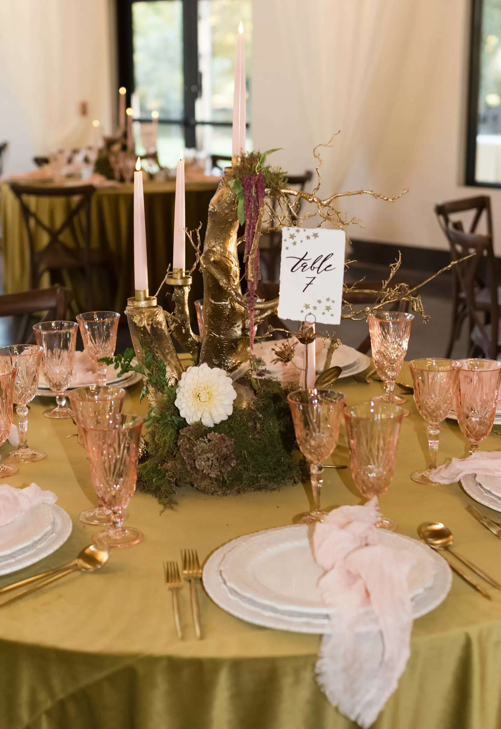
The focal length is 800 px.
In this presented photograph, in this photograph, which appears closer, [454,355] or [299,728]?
[299,728]

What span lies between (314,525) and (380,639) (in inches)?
8.5

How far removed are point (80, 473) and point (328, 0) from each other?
5992 mm

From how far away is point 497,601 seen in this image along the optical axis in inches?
35.7

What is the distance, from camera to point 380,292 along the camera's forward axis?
46.0 inches

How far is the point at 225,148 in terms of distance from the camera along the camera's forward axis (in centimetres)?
882

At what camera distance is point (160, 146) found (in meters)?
9.19

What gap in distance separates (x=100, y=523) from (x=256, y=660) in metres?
0.39

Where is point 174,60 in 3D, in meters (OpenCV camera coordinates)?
(-0.83, -3.35, 8.83)

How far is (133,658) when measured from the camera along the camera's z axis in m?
0.83

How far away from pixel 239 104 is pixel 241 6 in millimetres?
7826

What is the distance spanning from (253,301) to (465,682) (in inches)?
23.2

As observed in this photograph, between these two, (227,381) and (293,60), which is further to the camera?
(293,60)

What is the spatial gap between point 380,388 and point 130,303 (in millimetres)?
685

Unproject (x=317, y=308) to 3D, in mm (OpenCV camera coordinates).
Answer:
(99, -83, 1185)

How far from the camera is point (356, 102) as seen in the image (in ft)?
20.9

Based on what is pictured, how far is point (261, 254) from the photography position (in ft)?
18.9

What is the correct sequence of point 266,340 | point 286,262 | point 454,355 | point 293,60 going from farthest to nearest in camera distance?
1. point 293,60
2. point 454,355
3. point 266,340
4. point 286,262

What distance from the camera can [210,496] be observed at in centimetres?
121

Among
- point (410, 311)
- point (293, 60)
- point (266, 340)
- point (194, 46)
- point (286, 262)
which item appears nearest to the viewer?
point (286, 262)

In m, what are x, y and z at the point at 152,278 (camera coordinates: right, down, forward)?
(-0.64, -0.56, 5.24)

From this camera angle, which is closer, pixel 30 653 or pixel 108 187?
pixel 30 653

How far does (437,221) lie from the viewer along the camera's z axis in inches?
258
